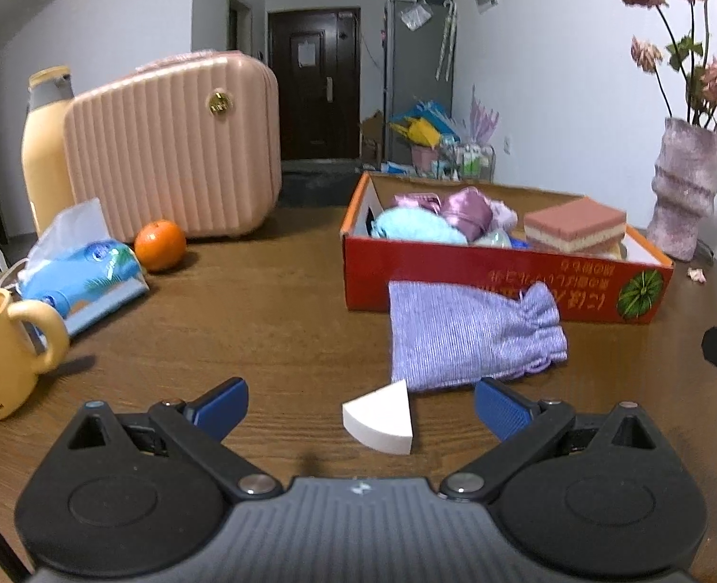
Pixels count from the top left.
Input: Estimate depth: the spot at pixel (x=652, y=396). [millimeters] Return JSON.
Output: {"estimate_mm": 203}
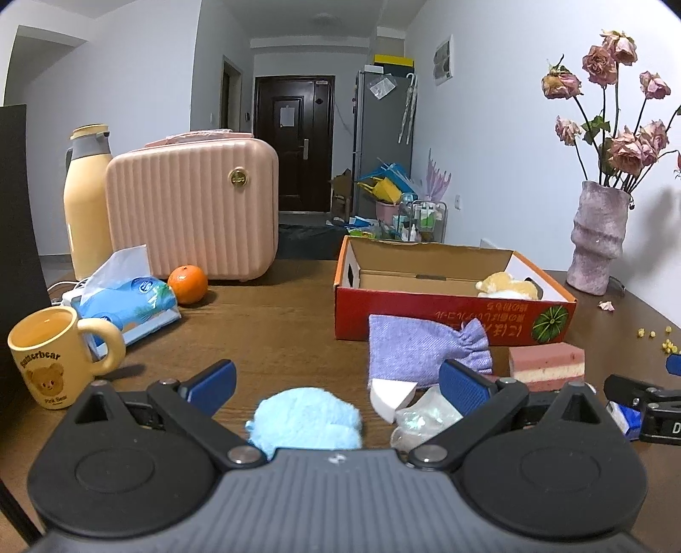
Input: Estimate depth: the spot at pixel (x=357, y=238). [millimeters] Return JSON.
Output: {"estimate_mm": 560}
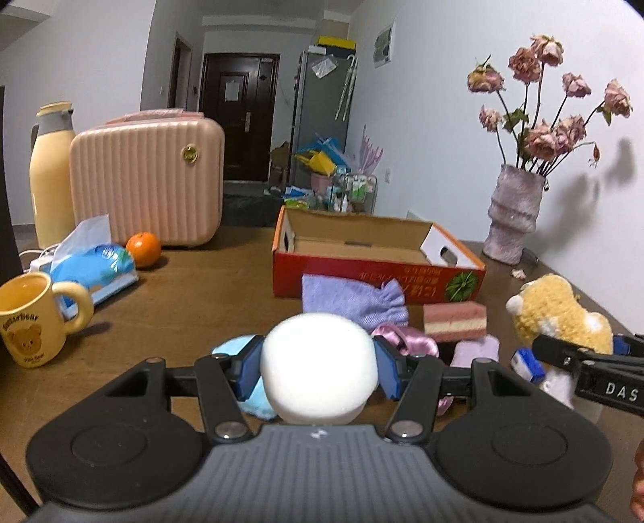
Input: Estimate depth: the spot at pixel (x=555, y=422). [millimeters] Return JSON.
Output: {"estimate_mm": 49}
